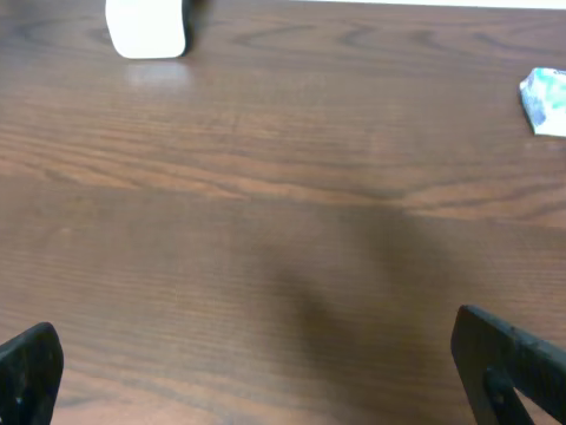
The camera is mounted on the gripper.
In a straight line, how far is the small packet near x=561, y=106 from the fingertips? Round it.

about 42 centimetres

